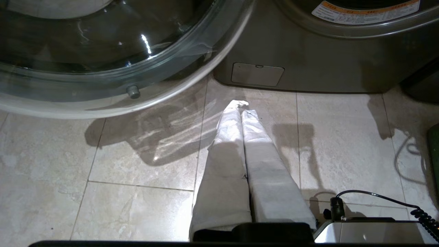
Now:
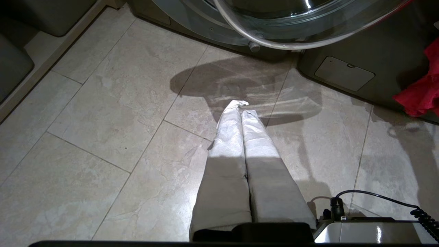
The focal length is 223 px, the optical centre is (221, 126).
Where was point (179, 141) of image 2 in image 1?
[111, 198]
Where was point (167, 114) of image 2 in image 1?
[90, 173]
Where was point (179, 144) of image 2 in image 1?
[112, 202]
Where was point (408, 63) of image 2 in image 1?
[307, 52]
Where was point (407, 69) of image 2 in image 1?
[308, 57]
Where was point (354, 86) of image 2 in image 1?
[271, 82]
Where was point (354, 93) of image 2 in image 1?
[275, 87]
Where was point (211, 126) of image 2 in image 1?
[141, 169]
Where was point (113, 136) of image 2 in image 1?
[33, 220]
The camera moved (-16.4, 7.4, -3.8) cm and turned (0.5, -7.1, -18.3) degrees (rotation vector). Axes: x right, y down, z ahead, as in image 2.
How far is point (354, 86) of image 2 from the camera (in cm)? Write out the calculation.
Match in image 1: (271, 82)
Lens distortion: small
Corrected for the turn = (271, 82) rotated by (-0.5, 7.1, 18.3) degrees = (312, 105)
Parallax in x = 312 − 354 = -42 px
Pixels from centre = 312 − 221 = 91 px
Depth = (focal length × move right − pixels from centre × move ahead) / parallax = (223 × (-16.4) − 91 × (-3.8)) / (-42) = (-3657.2 − (-345.8)) / (-42) = -3311.4 / (-42) = 78.8 cm
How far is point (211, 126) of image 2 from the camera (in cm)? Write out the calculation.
Match in image 1: (141, 169)
Lens distortion: small
Corrected for the turn = (141, 169) rotated by (-0.5, 7.1, 18.3) degrees = (161, 147)
Parallax in x = 161 − 211 = -50 px
Pixels from centre = 161 − 221 = -60 px
Depth = (focal length × move right − pixels from centre × move ahead) / parallax = (223 × (-16.4) − (-60) × (-3.8)) / (-50) = (-3657.2 − 228) / (-50) = -3885.2 / (-50) = 77.7 cm
